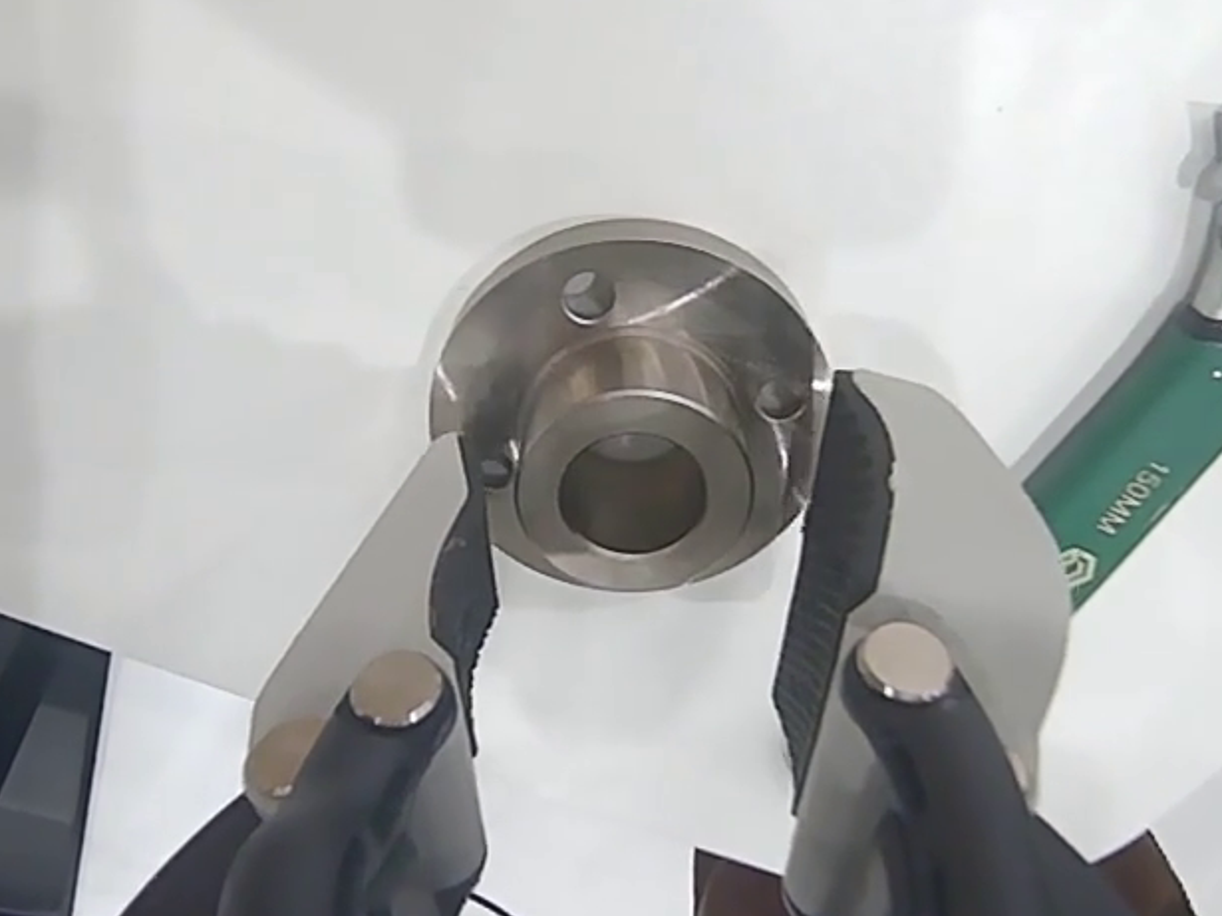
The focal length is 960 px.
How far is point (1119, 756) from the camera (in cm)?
18.1
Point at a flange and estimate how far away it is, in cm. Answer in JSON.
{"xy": [628, 382], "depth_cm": 11.6}
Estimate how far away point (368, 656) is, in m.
0.093
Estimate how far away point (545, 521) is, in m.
0.124
